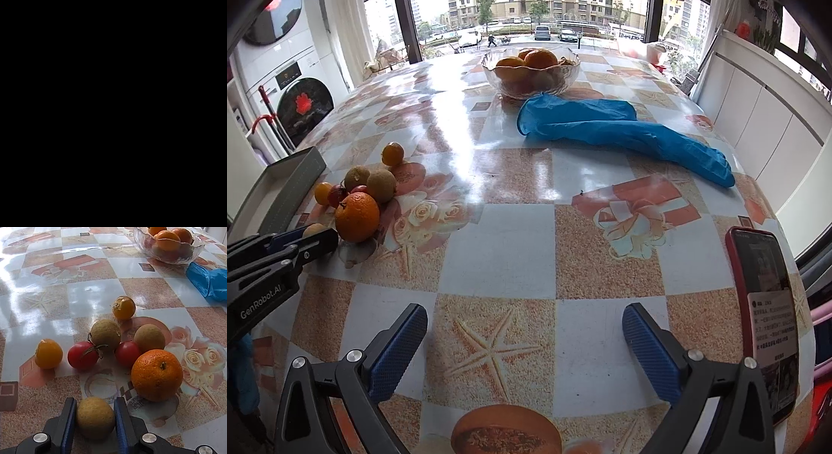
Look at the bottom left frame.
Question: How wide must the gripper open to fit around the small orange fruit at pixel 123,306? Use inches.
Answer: roughly 0.9 in

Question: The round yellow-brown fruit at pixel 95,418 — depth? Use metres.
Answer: roughly 0.102 m

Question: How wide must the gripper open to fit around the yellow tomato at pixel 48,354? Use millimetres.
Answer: roughly 21 mm

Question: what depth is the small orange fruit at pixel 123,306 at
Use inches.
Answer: roughly 6.5 in

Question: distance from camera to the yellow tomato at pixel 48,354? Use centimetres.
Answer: roughly 13.5 cm

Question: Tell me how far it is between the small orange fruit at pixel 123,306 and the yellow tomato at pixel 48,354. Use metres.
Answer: roughly 0.080 m

